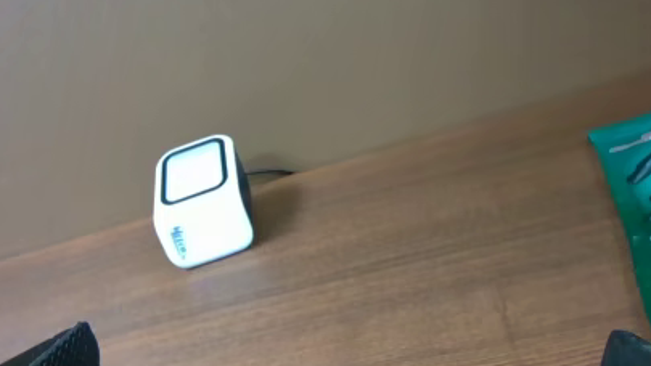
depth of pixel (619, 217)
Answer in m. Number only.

0.380

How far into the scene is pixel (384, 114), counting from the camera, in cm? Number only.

62.2

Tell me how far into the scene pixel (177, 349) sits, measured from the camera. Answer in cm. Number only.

42.9

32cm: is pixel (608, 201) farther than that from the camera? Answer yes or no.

yes

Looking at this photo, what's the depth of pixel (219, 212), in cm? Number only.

50.9

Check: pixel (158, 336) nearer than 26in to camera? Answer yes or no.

yes

